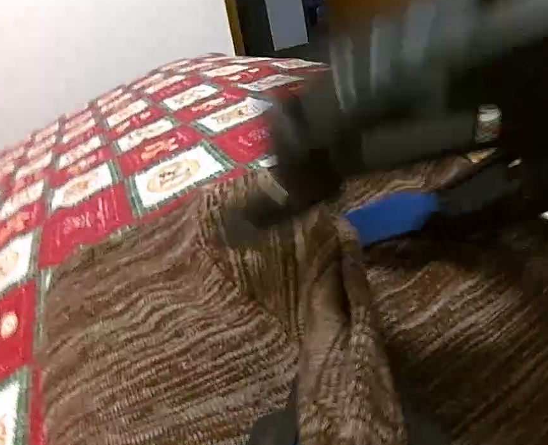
The actual distance between the spot at (228, 134) and the spot at (205, 259) is close to 11 inches.
Given the spot at (73, 27) and the spot at (19, 270), the farther one from the lens is the spot at (73, 27).
Seen from the camera, the spot at (205, 259) lies at a depth of 9 inches.
The spot at (194, 20) sits 79 inches from the camera.
The z-distance from the camera to the spot at (228, 134) is 18 inches.
Of the spot at (206, 24) and the spot at (48, 167), the more remote from the camera is the spot at (206, 24).
